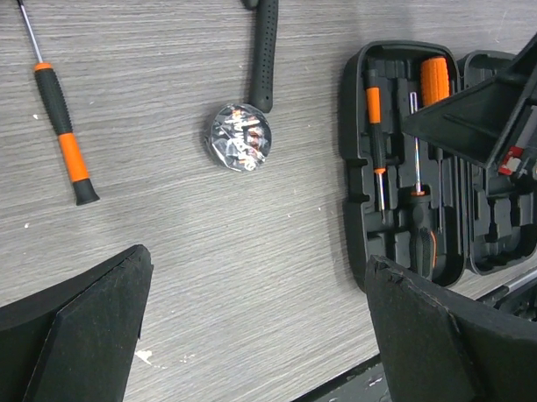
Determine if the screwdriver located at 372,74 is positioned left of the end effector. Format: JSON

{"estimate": false}

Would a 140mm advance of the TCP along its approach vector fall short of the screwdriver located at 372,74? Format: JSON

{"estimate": true}

